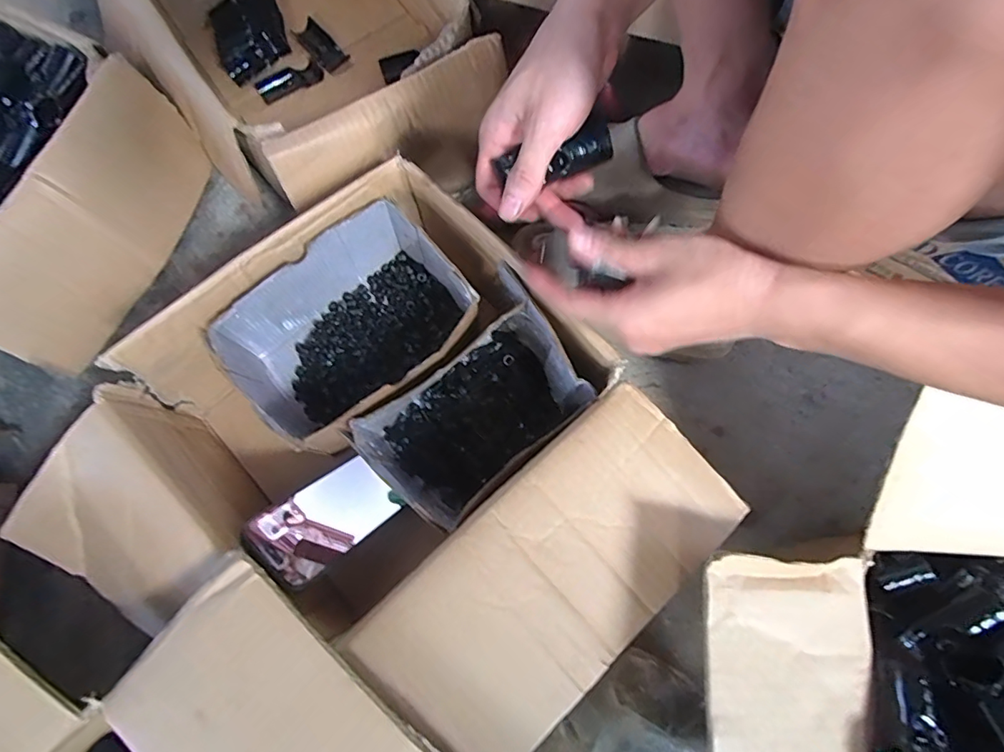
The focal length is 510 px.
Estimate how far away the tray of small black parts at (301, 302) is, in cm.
48.6
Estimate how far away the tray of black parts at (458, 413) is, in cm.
46.5
